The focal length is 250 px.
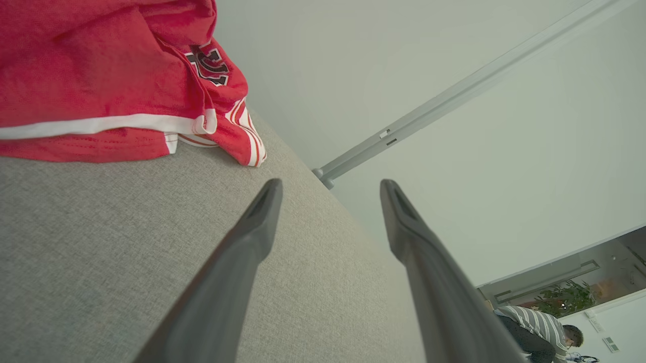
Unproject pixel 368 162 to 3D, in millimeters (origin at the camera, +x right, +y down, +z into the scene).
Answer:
(144, -34, 781)

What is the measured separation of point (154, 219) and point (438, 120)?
2.398 ft

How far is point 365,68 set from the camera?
61.2cm

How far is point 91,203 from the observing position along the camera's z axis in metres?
0.147

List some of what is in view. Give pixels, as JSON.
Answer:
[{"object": "plant", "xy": [565, 297]}]

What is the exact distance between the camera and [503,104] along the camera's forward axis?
26.87 inches

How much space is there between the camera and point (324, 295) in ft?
0.970

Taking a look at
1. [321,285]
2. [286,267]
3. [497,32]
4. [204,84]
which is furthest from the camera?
[497,32]

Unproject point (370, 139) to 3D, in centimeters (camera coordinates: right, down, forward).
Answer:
(14.1, -9.8, 73.4)

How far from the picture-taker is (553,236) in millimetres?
1006

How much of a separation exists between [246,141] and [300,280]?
16.4 cm

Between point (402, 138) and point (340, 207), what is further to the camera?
point (402, 138)

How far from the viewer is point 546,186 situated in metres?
0.850

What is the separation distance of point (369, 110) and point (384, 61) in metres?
0.129

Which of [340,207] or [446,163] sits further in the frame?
[446,163]

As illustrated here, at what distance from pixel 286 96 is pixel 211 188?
47.3 cm

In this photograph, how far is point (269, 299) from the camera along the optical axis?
22.8cm

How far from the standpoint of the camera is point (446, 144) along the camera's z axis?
75.6 cm
